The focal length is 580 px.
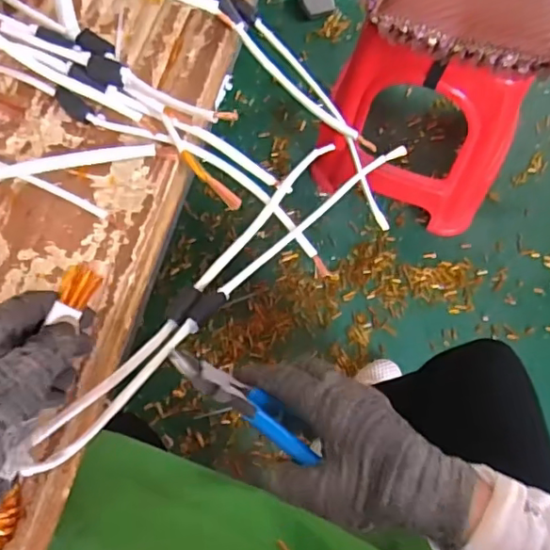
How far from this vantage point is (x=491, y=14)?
0.874m

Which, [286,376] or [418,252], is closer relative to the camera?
[286,376]

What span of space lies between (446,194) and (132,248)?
0.859 metres

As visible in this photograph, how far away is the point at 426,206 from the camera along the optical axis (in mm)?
1221

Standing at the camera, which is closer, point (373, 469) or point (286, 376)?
point (373, 469)

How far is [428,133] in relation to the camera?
1386mm

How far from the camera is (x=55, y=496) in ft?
1.324

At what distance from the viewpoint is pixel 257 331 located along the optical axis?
1177mm

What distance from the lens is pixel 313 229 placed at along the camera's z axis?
4.148 feet

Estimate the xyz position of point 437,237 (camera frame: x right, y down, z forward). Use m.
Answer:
(0.355, -0.080, 1.255)

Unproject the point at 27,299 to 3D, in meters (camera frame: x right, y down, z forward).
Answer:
(-0.151, 0.016, 0.354)

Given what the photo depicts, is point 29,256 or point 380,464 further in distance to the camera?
point 29,256

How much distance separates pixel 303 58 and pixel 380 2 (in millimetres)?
621

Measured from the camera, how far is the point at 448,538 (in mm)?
296

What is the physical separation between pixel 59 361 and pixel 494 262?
1.099 m

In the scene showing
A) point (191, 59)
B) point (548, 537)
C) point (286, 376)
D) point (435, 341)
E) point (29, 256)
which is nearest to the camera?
point (548, 537)

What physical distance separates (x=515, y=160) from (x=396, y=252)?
37.0 centimetres

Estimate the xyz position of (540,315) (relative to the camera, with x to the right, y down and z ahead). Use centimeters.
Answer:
(55.7, 8.7, 120.2)

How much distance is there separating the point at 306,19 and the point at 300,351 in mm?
837

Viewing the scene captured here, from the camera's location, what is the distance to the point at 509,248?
1.261 meters

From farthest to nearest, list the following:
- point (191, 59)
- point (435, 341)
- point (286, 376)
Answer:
point (435, 341), point (191, 59), point (286, 376)

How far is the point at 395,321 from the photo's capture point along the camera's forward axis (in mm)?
1195

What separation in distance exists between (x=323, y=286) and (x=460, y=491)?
3.025 feet
